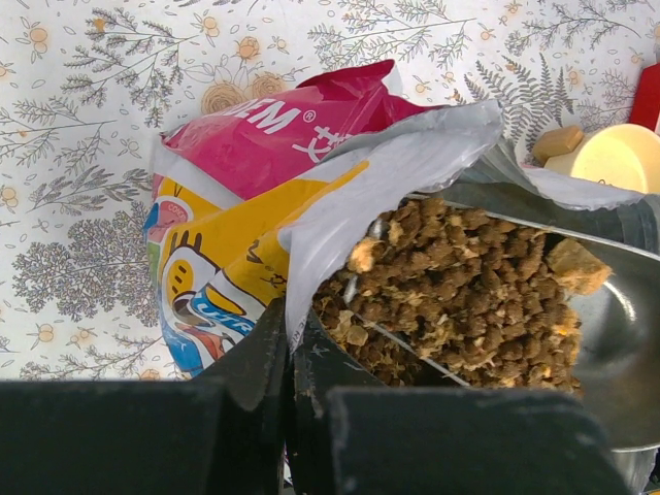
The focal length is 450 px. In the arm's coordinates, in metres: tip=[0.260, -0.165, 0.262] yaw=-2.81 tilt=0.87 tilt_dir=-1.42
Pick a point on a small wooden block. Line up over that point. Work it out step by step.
Small wooden block: at (557, 143)
Going straight down, the gripper lands at: (235, 266)
Offset right in the picture ≈ 0.295 m
Offset up in the picture ≈ 0.114 m
Picture right, in the arm's axes = (cos(yaw), sin(yaw)) = (cos(-2.81), sin(-2.81)) = (-0.946, -0.326)
Picture up, in the arm's axes = (-sin(yaw), cos(yaw)) = (0.326, -0.946)
Move = offset right * picture right + offset up * picture up = 0.295 * (-0.946, -0.326) + 0.114 * (0.326, -0.946) = (-0.242, -0.204) m
Target = tip + move = (0.260, -0.165) + (-0.242, -0.204) = (0.018, -0.369) m
Distance to move = sqrt((-0.242)^2 + (-0.204)^2) = 0.317 m
Lined up already (within 0.02 m)? 0.317 >= 0.02, so no
